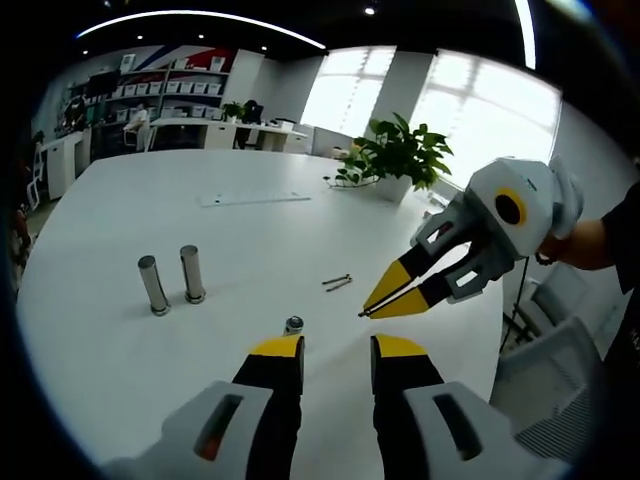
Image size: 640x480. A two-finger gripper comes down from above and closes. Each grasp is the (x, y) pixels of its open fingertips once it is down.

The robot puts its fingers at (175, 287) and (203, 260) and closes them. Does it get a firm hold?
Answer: Yes

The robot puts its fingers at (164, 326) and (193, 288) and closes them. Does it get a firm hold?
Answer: No

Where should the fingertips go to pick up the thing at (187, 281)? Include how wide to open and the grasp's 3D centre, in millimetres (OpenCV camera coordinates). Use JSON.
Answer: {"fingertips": [[173, 277], [209, 272]], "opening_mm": 42, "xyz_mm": [-146, 33, 182]}

